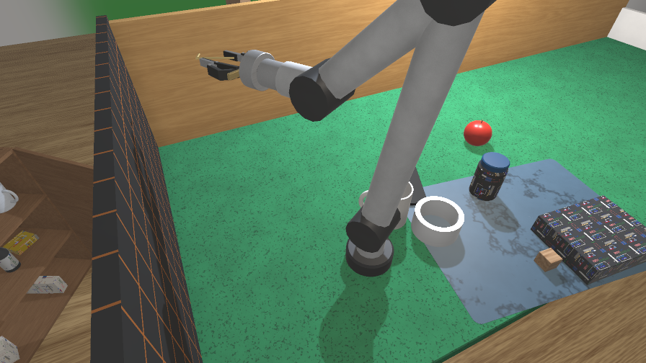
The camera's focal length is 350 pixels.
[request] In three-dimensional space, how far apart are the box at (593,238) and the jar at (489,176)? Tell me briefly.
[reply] Best guess: 0.216 meters.
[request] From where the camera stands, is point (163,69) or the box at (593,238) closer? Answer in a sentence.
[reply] That's the box at (593,238).
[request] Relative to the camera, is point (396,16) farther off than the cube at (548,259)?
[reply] No
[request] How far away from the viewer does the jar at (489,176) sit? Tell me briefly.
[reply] Roughly 0.752 meters from the viewpoint.
